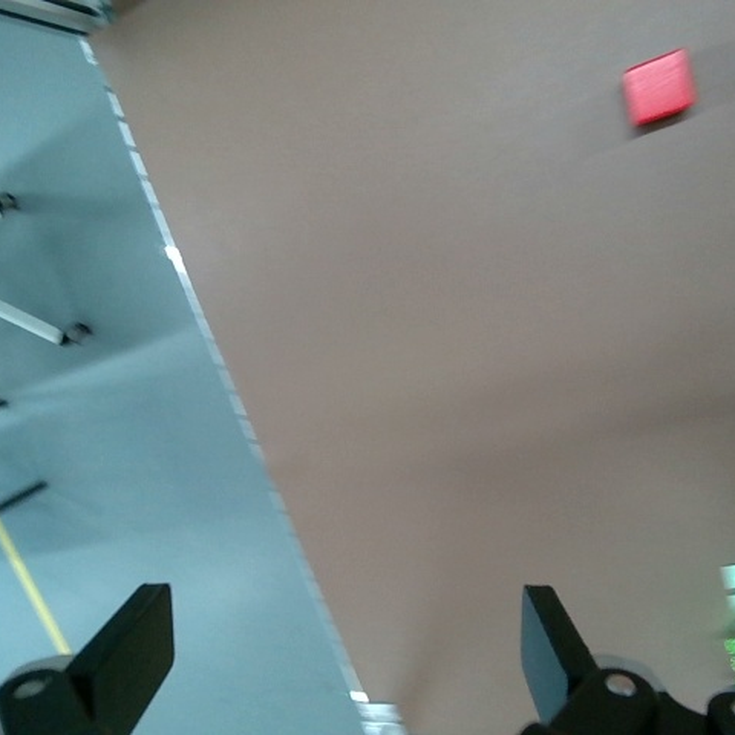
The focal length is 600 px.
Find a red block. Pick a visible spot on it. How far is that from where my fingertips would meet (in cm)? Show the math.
Where the fingertips would meet: pixel (348, 598), depth ≈ 16.4 cm
Red block: pixel (659, 84), depth ≈ 52.8 cm
Forward = object depth − fingertip depth = 52.8 − 16.4 = 36.4 cm
Right of the fingertips ≈ 25.6 cm
Down from the fingertips ≈ -32.2 cm
Total distance = √(forward² + right² + down²) = √(36.4² + 25.6² + (-32.2)²) = 54.9 cm
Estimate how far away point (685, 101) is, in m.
0.53
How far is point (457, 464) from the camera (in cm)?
76.9
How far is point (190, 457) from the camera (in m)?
2.02
